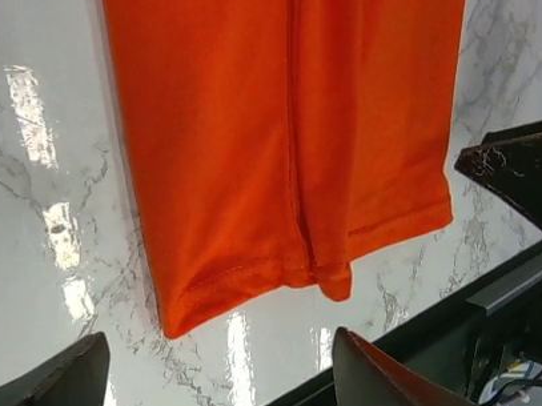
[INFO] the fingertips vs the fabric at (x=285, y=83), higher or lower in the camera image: Lower.
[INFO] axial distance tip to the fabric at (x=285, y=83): 13.0 cm.
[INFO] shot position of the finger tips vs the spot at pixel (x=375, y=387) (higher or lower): Higher.
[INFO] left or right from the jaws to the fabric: Right.
